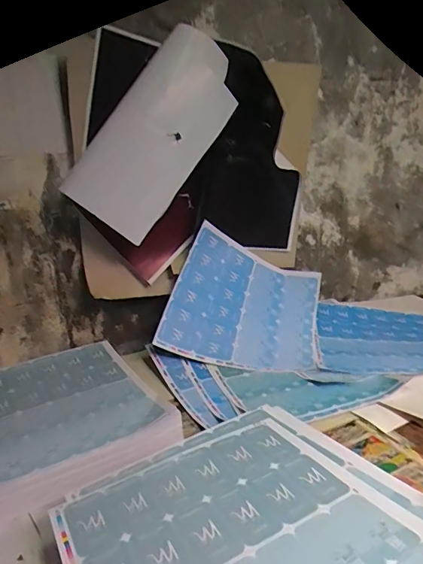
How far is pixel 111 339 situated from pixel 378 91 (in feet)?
3.398

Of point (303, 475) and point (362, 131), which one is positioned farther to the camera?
point (362, 131)

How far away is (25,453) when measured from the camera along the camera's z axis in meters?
0.689

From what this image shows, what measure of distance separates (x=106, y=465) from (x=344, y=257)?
0.966 m

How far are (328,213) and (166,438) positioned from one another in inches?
33.42

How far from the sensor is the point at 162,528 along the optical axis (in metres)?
0.526

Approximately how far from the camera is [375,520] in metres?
0.504

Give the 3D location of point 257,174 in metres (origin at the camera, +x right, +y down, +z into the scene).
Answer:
(0.119, -0.281, 1.134)

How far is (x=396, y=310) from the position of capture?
1.363 meters

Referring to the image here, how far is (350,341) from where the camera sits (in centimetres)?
111.9

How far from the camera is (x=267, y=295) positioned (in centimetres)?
118.4

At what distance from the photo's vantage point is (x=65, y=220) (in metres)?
0.992

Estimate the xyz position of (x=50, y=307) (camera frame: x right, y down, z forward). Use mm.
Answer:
(-400, 65, 1078)

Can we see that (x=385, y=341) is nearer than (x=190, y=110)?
No

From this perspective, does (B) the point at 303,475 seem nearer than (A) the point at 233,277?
Yes

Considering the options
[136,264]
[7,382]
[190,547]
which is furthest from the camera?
[136,264]

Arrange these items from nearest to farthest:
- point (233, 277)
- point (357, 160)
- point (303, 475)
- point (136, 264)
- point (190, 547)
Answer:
point (190, 547)
point (303, 475)
point (136, 264)
point (233, 277)
point (357, 160)

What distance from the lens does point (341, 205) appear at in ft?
4.294

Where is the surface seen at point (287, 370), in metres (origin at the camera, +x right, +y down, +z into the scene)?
(0.176, 0.206, 1.006)

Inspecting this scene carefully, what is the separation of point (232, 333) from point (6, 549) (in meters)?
0.643

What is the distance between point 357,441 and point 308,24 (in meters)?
1.022

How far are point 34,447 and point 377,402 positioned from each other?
640 mm

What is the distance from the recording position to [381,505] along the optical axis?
530 millimetres
